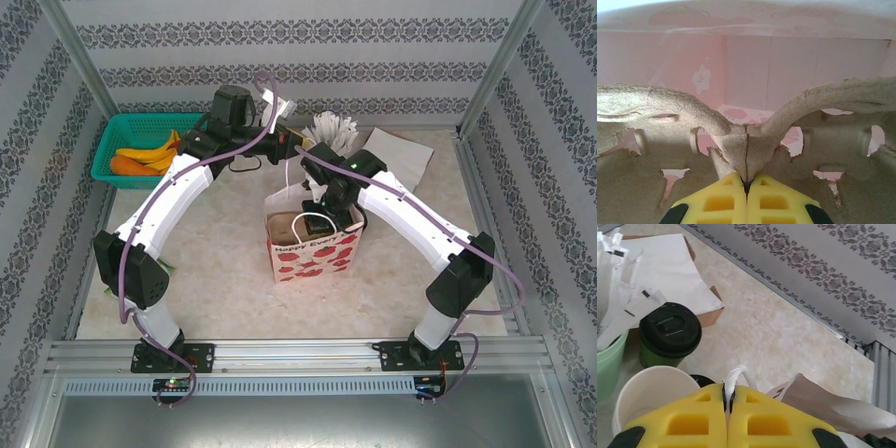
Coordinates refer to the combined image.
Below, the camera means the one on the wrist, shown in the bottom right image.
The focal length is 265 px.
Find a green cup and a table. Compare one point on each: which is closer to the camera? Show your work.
Green cup: at (660, 356), depth ≈ 34.8 cm
Table: at (784, 335), depth ≈ 60.9 cm
Comparison: 34.8 < 60.9
Closer: green cup
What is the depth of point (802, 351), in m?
0.60
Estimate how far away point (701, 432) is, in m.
0.07
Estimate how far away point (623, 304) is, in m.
0.23
